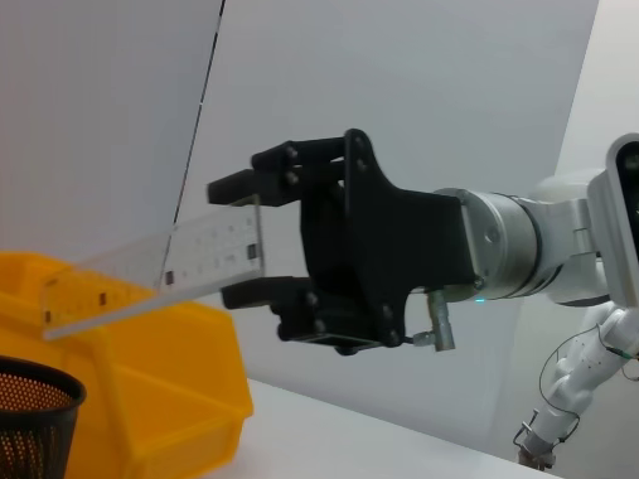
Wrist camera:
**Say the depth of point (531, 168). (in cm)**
approximately 79.9 cm

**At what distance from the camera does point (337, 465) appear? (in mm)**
approximately 649 mm

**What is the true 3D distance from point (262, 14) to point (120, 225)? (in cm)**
approximately 28.4 cm

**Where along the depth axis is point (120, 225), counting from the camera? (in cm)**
approximately 79.1 cm

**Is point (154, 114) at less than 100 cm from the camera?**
yes

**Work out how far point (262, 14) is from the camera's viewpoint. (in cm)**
approximately 86.4 cm

